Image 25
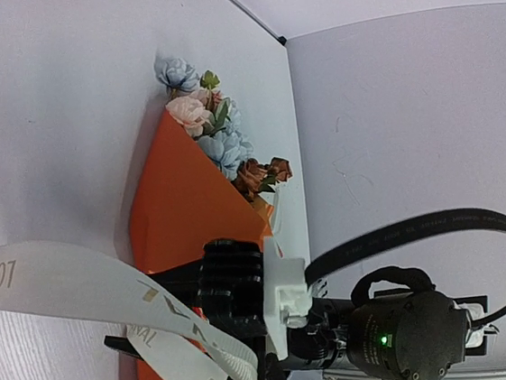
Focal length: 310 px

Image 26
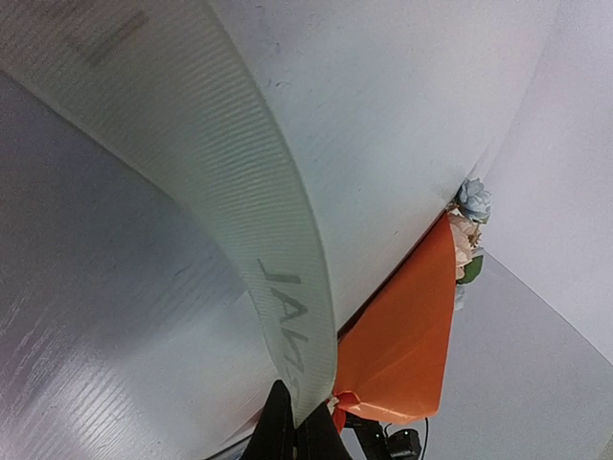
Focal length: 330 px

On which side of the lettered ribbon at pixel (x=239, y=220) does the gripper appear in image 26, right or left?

right

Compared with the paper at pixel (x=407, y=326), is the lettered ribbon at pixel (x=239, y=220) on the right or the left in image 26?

left

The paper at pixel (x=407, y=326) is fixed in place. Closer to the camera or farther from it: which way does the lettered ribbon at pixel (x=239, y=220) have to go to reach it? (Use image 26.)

farther

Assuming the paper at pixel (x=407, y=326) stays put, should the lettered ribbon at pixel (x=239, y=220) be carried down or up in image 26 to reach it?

down

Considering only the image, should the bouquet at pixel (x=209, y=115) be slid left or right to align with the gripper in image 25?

right

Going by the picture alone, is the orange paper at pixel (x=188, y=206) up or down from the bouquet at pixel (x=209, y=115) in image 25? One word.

down

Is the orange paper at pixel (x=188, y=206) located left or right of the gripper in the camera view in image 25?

left

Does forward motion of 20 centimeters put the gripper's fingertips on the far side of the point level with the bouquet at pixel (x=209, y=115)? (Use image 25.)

no

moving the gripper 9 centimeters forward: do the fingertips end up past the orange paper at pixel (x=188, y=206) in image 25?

no

